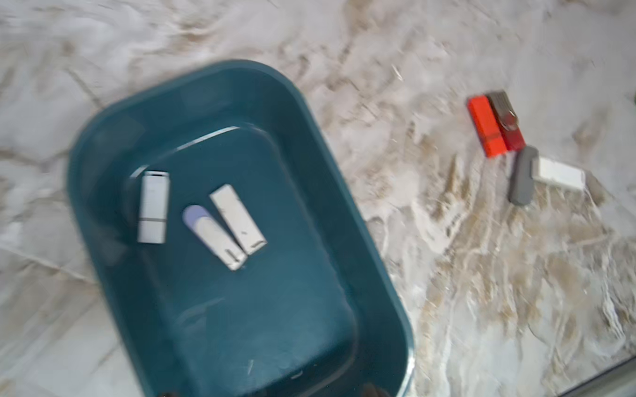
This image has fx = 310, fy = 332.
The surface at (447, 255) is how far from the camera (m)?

approx. 0.297 metres

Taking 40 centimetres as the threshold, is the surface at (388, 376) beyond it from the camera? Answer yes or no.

no

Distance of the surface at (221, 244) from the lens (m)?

approx. 0.239 metres

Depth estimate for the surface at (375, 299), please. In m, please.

approx. 0.234 metres

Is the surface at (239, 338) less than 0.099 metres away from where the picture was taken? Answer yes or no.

no

